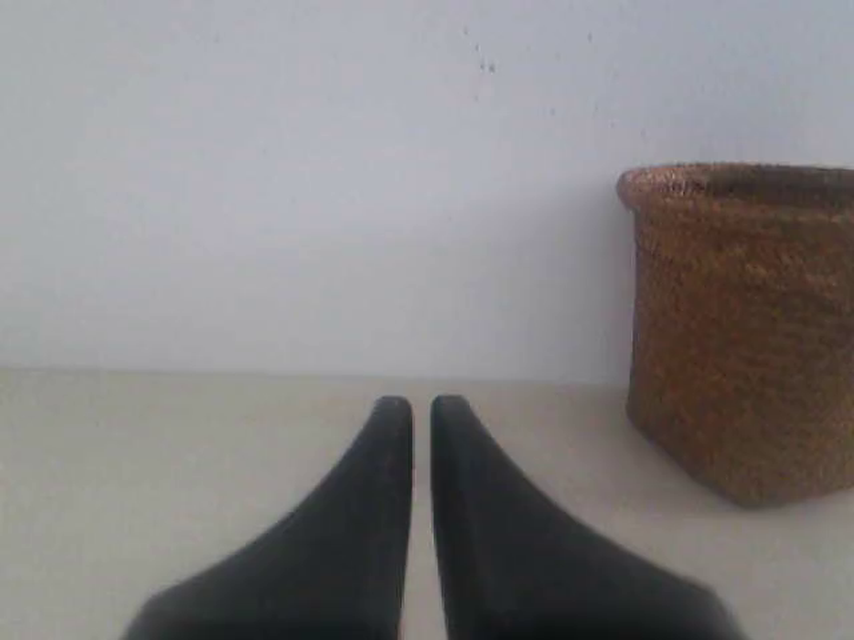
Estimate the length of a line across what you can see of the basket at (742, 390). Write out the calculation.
True span ≈ 31.2 cm
Edges: (735, 164), (735, 500)
Span in the image = 500 - 164 = 336 px
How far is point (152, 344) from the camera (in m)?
0.705
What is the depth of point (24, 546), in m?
0.442
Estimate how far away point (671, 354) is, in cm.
53.2
